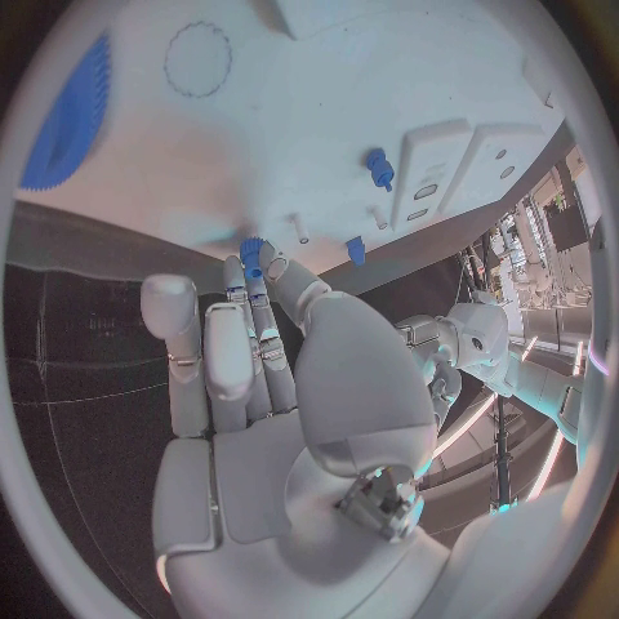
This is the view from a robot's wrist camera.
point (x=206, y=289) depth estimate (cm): 20.1
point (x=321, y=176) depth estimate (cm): 9.7
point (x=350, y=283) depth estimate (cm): 40.6
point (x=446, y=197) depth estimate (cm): 13.4
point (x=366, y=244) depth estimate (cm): 21.9
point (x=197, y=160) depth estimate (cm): 6.2
